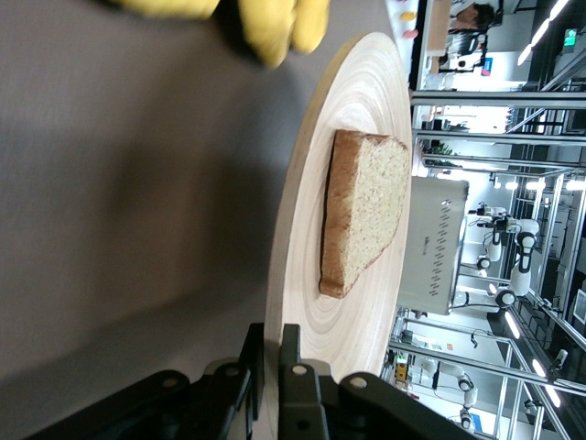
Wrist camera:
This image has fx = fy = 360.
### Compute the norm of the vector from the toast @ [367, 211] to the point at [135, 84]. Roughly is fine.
145 millimetres

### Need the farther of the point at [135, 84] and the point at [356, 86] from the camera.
the point at [356, 86]

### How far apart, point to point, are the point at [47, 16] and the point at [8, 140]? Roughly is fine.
40 millimetres

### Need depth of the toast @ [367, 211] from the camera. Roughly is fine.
224 millimetres

